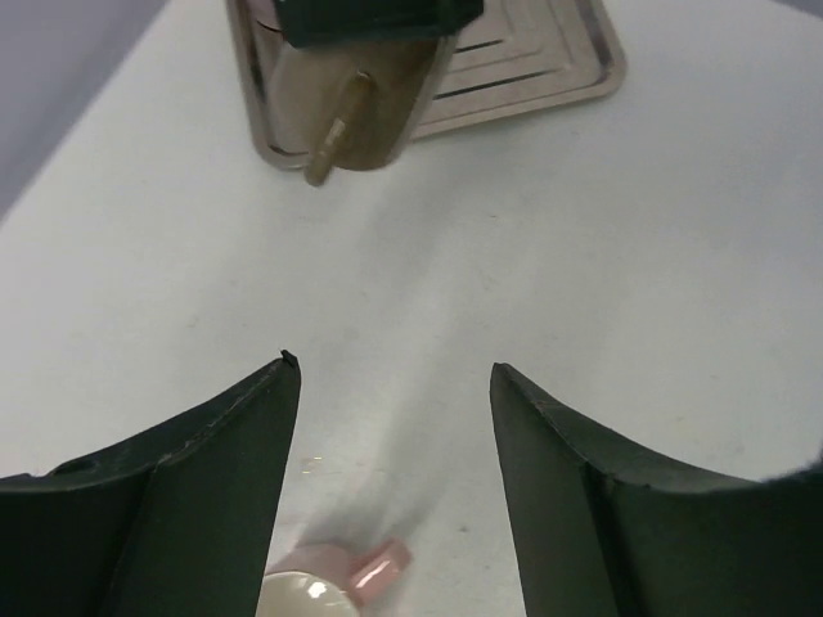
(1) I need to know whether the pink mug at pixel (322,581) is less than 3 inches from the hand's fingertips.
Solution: no
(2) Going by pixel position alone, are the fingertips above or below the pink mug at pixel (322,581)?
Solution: above
